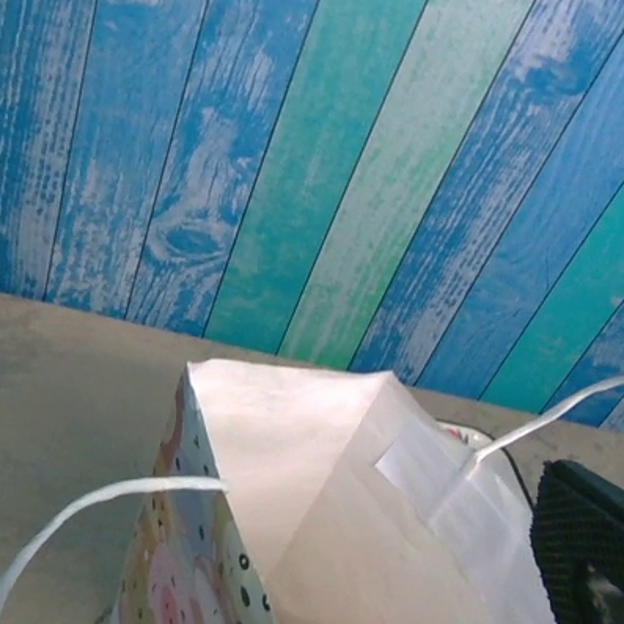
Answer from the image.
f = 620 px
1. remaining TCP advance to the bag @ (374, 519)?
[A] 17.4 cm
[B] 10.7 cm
[A] 17.4 cm
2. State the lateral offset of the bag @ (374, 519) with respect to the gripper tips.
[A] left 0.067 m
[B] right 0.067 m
[B] right 0.067 m
